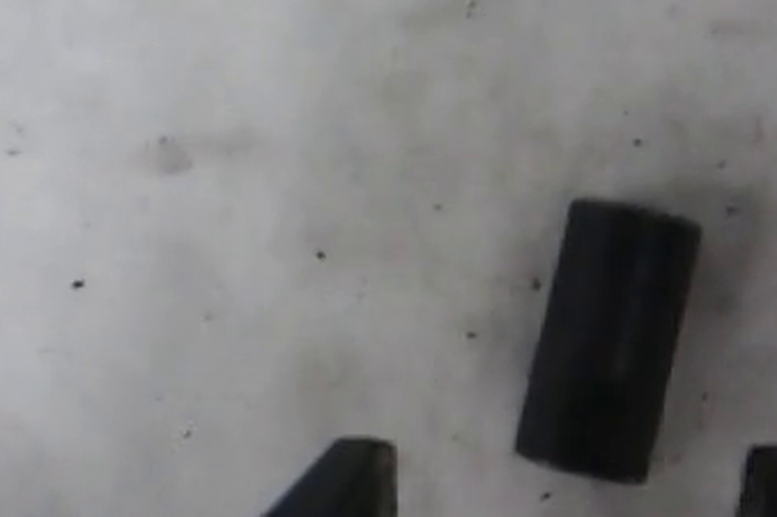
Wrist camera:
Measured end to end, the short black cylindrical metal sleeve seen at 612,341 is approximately 3 cm.
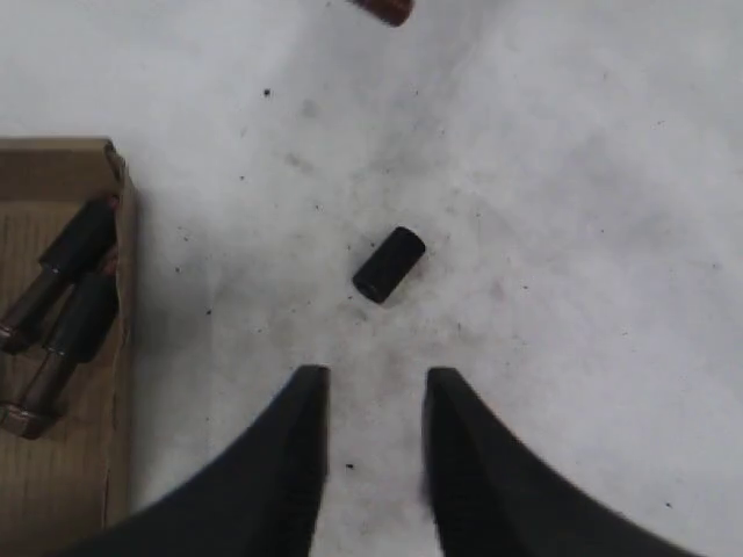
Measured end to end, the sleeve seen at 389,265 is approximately 3 cm.
